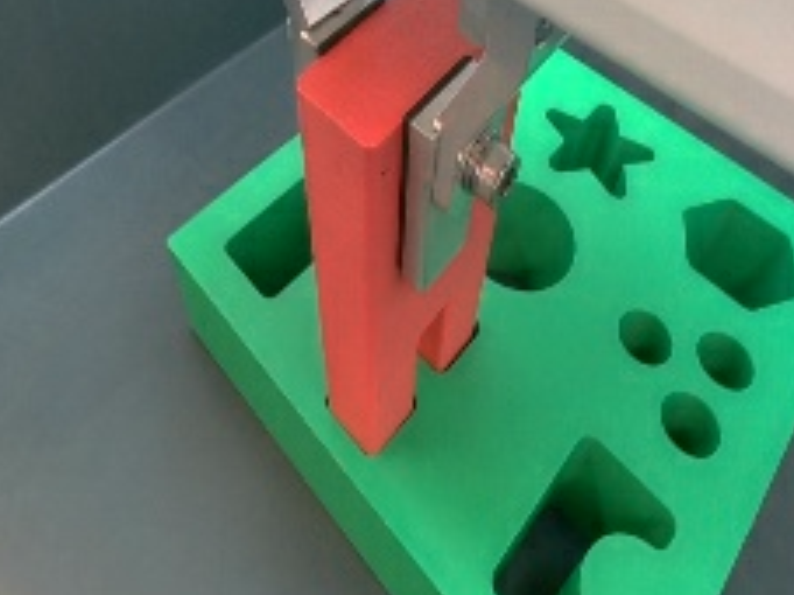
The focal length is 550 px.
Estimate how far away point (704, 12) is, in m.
0.062
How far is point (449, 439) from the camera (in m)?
0.201
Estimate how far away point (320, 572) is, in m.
0.228
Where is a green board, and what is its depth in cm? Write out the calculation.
Position in the image: (561, 512)
Endpoints: (353, 538), (793, 208)
Apparent size = √((793 - 353)² + (538 - 208)²) = 550 px
Physical size ≈ 23.5 cm
Depth = focal length × physical size / apparent size = 550 × 23.5 / 550 = 23.5 cm
